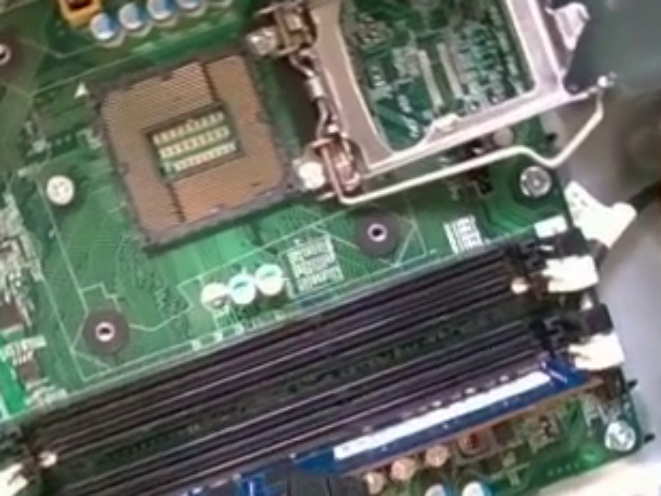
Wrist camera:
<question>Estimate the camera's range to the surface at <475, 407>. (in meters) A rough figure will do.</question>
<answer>about 0.20 m</answer>
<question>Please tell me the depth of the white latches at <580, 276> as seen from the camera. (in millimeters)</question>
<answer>about 210 mm</answer>
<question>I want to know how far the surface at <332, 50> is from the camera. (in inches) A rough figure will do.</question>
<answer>about 8 in</answer>
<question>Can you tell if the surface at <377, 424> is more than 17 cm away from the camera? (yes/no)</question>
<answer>yes</answer>
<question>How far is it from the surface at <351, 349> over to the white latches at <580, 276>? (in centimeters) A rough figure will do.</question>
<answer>about 6 cm</answer>
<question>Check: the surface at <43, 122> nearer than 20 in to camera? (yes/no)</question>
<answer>yes</answer>
